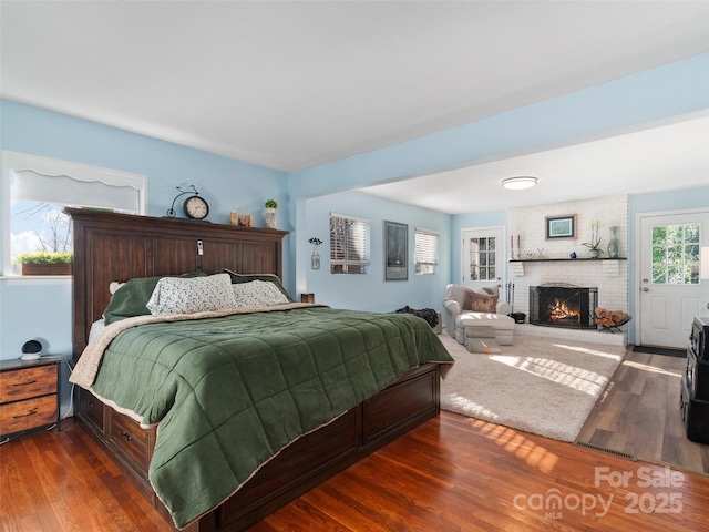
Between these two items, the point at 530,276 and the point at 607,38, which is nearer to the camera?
the point at 607,38

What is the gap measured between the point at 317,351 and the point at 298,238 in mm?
2889

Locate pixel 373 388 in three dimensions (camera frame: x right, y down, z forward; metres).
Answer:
(0.12, 0.76, 2.37)

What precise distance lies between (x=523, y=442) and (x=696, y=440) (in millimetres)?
1160

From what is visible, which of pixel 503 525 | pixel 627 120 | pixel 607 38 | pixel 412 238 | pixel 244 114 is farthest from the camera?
pixel 412 238

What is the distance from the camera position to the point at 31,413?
107 inches

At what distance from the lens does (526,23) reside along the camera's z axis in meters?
2.01

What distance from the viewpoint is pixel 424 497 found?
2010mm

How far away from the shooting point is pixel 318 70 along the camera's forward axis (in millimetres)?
2471

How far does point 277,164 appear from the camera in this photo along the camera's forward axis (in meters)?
4.55

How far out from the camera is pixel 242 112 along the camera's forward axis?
311cm

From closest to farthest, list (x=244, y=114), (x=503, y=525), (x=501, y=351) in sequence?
1. (x=503, y=525)
2. (x=244, y=114)
3. (x=501, y=351)

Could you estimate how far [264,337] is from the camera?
2062 millimetres

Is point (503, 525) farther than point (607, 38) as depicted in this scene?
No

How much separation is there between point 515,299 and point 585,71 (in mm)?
5417

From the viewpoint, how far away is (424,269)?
24.6 feet

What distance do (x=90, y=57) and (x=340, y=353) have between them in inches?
92.0

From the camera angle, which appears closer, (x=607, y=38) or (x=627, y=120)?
(x=607, y=38)

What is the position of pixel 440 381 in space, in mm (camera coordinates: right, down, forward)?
(795, 1072, 3527)

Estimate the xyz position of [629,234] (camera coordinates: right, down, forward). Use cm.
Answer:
(444, -51, 615)

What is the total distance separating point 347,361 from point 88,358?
1.69 meters

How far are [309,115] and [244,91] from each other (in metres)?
0.60

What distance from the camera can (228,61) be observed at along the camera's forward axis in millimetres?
2359
